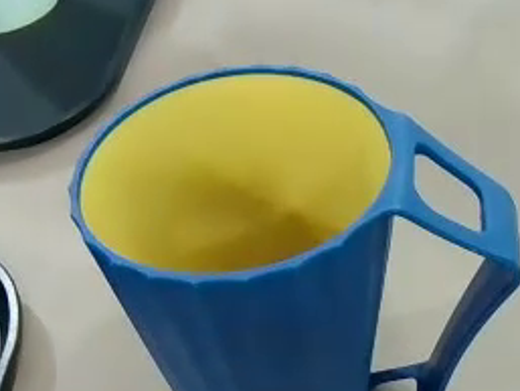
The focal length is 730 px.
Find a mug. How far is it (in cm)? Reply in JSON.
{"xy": [245, 286], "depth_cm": 14.6}
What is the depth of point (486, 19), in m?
0.429
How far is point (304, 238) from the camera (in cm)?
22.7
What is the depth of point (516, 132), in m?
0.350
